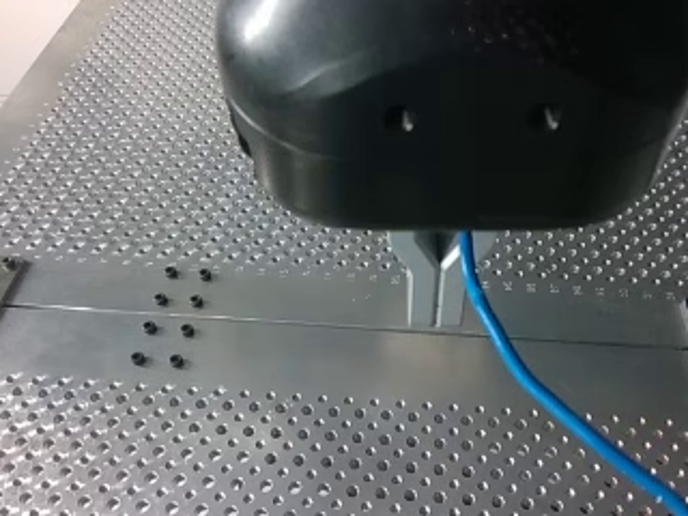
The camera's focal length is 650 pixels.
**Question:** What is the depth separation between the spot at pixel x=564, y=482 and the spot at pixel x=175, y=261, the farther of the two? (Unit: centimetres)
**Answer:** 15.2 centimetres

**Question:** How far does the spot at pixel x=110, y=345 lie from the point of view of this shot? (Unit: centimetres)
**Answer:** 53.7 centimetres

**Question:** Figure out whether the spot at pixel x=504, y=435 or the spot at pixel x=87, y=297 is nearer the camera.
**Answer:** The spot at pixel x=504, y=435

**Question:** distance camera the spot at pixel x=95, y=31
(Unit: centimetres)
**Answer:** 86.7 centimetres

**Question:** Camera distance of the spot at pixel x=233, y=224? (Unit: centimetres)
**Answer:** 62.6 centimetres

